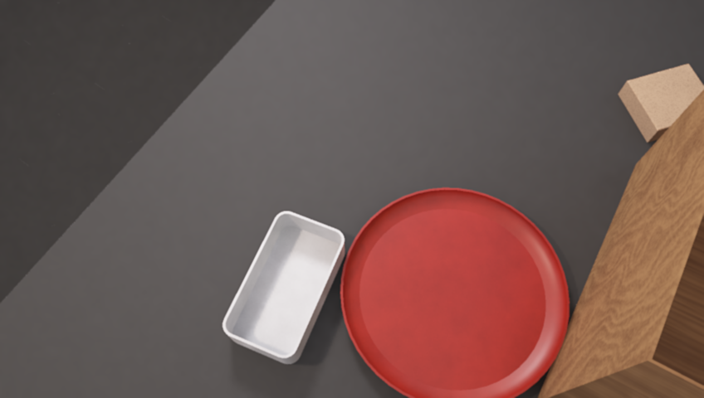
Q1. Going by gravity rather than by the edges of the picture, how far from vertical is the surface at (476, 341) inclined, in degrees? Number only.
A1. 90

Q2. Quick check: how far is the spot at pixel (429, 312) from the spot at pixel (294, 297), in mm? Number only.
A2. 122

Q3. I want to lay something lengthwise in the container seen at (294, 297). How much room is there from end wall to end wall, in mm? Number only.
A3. 117

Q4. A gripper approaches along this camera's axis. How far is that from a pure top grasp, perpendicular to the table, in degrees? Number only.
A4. 25

